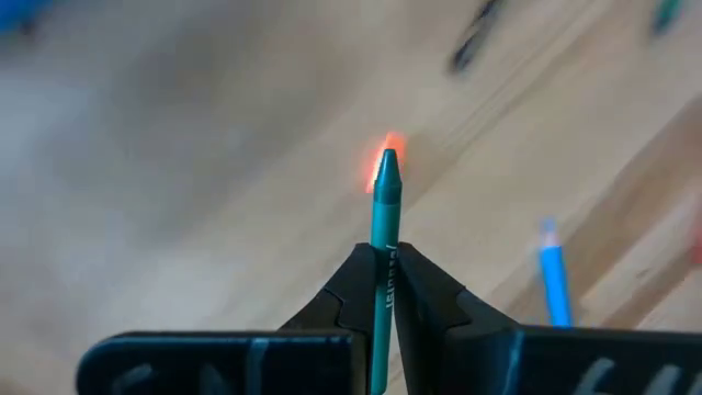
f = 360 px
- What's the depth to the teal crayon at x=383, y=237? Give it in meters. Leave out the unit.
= 0.098
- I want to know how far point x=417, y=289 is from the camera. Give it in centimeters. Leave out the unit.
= 7.4
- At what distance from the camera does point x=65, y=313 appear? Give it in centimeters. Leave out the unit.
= 13.4
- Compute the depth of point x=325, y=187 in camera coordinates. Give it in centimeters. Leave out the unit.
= 15.3
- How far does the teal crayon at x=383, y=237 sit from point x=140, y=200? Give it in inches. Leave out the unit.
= 3.9
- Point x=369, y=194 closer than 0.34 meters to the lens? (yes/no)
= Yes.
